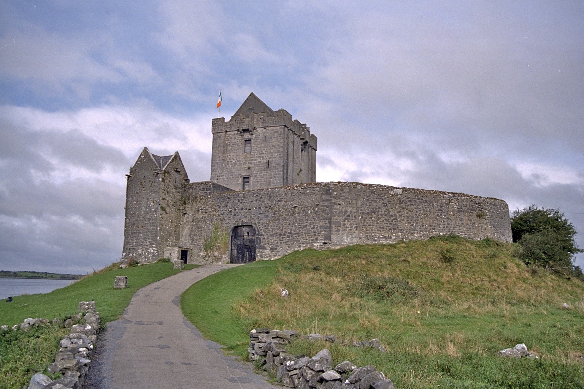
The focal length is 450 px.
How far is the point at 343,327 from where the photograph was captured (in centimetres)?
1471

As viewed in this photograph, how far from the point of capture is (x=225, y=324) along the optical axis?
14.7 metres

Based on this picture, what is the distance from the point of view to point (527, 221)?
34.6m

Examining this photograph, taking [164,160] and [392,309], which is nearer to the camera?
[392,309]

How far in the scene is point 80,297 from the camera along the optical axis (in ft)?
63.2

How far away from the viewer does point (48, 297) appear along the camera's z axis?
73.3 ft

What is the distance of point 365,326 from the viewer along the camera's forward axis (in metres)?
14.9

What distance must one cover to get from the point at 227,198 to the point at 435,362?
80.5 feet

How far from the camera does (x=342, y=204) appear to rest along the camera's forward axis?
29297 mm

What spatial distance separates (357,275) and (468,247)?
9212 millimetres

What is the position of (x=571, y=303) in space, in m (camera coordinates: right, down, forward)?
(13.13, 5.12, 21.28)

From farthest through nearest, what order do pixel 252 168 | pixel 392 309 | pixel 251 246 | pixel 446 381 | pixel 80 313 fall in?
pixel 252 168 → pixel 251 246 → pixel 392 309 → pixel 80 313 → pixel 446 381

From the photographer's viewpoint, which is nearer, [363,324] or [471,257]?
[363,324]

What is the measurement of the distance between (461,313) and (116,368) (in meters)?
13.4

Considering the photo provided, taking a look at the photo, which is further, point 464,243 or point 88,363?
point 464,243

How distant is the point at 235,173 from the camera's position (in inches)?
1667

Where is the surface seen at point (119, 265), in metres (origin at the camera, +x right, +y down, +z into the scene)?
(-12.19, 5.04, 32.00)

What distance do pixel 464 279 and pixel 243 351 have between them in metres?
16.1

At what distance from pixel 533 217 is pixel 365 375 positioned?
104ft

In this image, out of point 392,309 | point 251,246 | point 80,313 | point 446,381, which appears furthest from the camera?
point 251,246

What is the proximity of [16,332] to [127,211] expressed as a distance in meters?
21.1

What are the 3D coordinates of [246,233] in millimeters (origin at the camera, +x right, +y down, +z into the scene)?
(-3215, 2781, 32312)

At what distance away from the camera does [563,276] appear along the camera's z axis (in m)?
26.5
